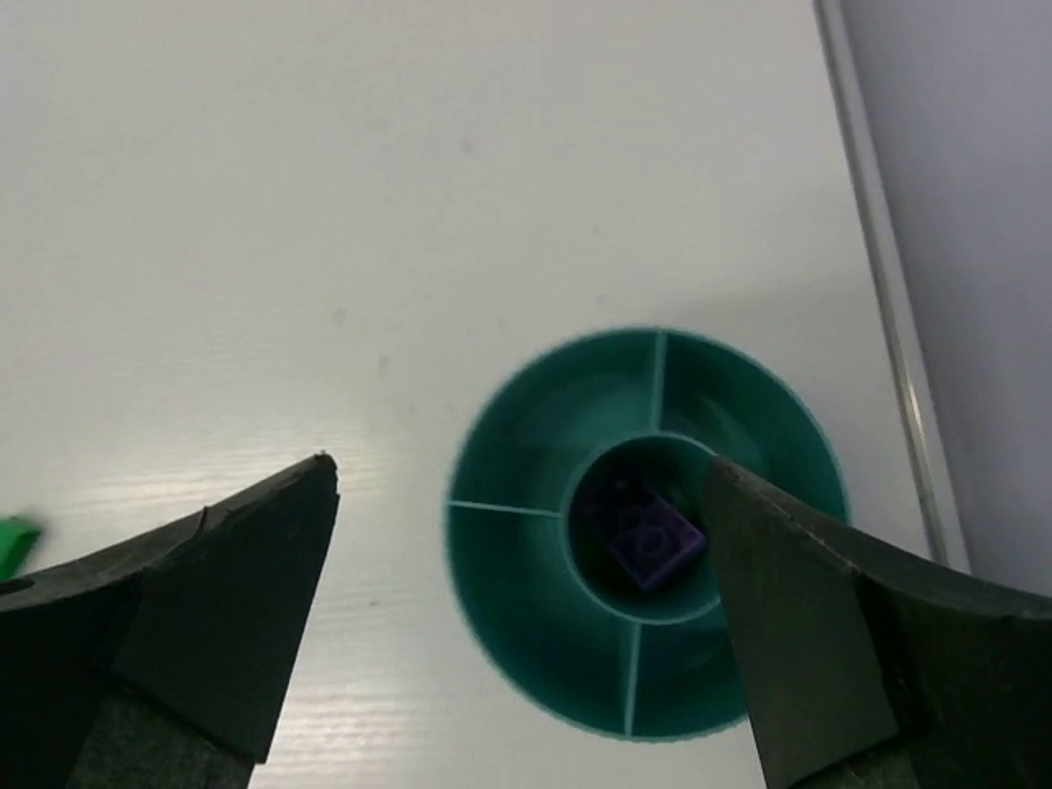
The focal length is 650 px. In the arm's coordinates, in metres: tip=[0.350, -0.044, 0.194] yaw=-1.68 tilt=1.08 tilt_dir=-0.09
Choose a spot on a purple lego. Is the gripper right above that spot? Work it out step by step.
Purple lego: at (645, 533)
Spot straight below the gripper: (545, 500)
Gap right in the image ~ 0.042 m
Gap up in the image ~ -0.015 m
Image right, in the arm's axes = (cos(yaw), sin(yaw)) = (cos(-1.68), sin(-1.68)) = (-0.109, -0.994)
Image up, in the arm's axes = (-sin(yaw), cos(yaw)) = (0.994, -0.109)
Move = gap right * image right + gap up * image up = 0.042 * (-0.109, -0.994) + (-0.015) * (0.994, -0.109) = (-0.019, -0.040) m
New position = tip + move = (0.350, -0.044) + (-0.019, -0.040) = (0.331, -0.084) m
Distance to move = sqrt((-0.019)**2 + (-0.040)**2) = 0.044 m
Lined up (within 0.02 m)? 0.044 >= 0.02, so no
